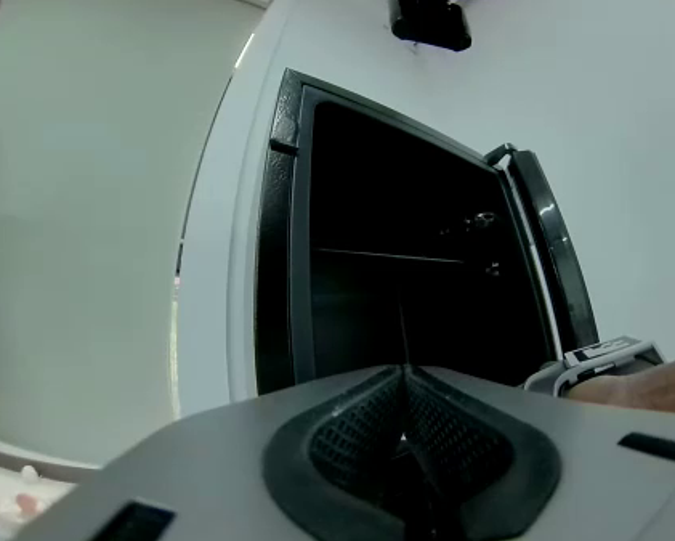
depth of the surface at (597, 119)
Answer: 18.3 inches
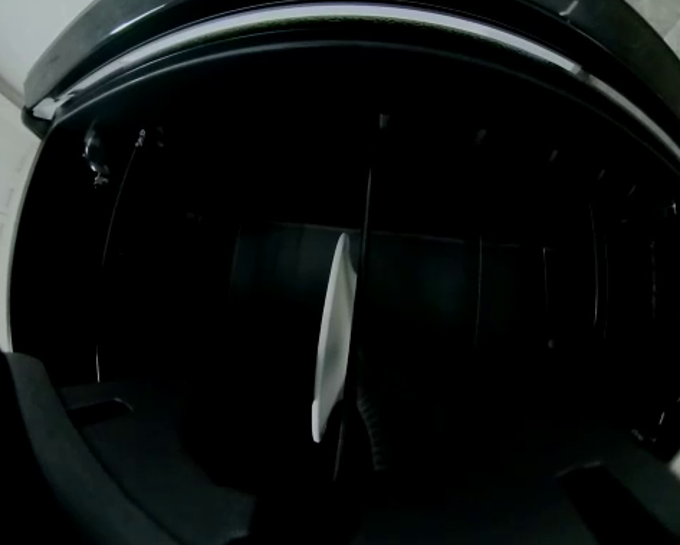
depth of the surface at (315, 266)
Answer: 15.4 inches
